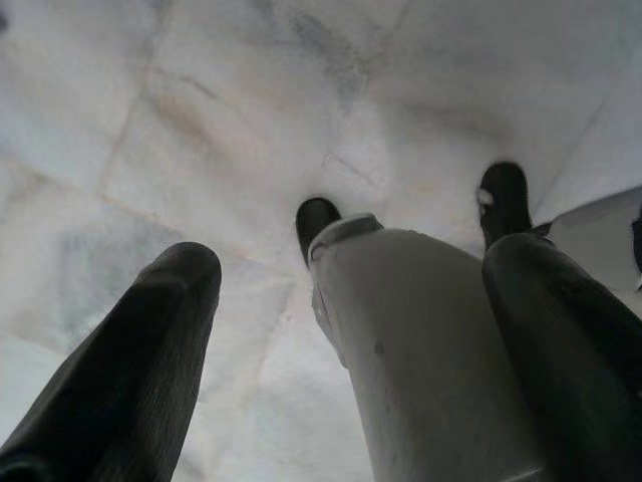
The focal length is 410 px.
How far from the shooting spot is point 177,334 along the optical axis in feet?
0.231

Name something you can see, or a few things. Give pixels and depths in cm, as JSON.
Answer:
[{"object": "floor", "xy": [202, 122], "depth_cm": 52.7}]

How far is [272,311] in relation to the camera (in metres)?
0.576

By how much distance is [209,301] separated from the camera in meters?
0.088

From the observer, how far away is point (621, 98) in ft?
1.757

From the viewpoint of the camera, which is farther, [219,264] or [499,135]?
[499,135]

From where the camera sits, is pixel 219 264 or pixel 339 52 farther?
pixel 339 52

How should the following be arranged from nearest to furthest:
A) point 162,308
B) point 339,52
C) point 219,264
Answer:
point 162,308 → point 219,264 → point 339,52

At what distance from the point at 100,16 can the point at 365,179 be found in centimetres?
38.5

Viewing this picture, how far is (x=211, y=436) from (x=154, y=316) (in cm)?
62.9

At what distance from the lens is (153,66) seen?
513 mm

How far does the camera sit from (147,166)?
53.6cm

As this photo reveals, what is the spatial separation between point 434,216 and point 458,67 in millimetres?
192

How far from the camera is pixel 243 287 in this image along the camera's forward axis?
567 mm

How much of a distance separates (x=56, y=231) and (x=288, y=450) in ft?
1.504

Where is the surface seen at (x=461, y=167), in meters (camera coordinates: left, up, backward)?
(-0.183, 0.097, -0.543)

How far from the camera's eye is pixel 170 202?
1.788ft

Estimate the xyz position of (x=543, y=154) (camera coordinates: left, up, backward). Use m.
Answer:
(-0.293, 0.115, -0.545)
